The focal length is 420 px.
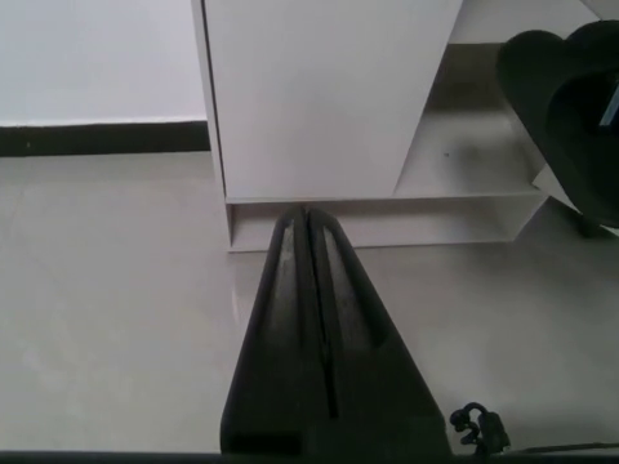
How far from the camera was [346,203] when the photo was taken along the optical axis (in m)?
0.656

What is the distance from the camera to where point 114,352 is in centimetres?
52.1

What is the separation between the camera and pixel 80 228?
0.621m

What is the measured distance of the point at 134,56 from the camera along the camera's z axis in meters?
0.591

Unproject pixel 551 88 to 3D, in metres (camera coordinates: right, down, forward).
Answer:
(0.155, -0.093, 0.288)

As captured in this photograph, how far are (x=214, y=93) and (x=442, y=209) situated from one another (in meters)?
0.422

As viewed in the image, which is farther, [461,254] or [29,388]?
[461,254]

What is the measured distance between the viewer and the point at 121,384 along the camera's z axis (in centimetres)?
49.9

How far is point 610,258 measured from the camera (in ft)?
2.295

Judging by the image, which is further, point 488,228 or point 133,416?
point 488,228

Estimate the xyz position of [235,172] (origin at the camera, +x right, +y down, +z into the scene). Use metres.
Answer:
(-0.088, -0.070, 0.488)

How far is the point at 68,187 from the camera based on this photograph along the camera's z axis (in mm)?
661

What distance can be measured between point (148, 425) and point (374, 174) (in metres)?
0.401

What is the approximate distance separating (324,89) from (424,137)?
248 millimetres

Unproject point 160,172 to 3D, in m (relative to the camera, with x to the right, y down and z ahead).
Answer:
(-0.254, -0.102, 0.698)

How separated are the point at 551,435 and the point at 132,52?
74.1cm

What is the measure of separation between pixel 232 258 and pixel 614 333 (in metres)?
0.546

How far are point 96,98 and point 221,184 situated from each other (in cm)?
30.3

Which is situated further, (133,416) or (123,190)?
(123,190)

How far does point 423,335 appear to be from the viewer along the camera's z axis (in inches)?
23.04

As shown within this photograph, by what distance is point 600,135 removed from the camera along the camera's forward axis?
286 mm
